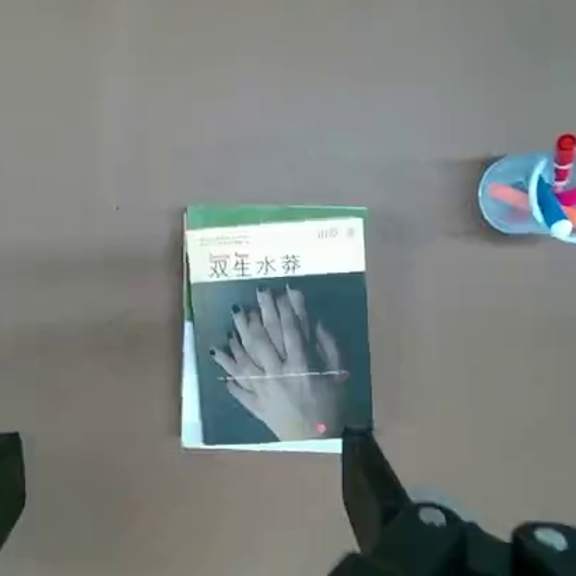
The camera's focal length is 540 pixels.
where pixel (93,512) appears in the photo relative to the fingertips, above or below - below
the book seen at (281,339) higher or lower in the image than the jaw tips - higher
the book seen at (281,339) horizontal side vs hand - right
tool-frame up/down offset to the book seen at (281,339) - down 3 inches
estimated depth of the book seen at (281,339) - 20 inches
